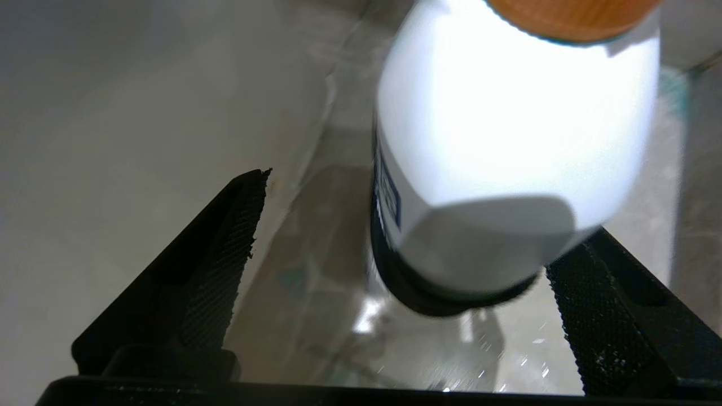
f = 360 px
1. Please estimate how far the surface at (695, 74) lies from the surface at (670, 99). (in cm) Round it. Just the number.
3
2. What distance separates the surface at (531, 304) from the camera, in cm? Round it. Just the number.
29
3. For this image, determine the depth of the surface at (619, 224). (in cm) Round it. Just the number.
30
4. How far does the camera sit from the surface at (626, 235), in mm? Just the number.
296
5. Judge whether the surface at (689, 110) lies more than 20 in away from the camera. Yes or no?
No.
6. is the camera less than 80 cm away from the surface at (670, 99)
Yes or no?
Yes.
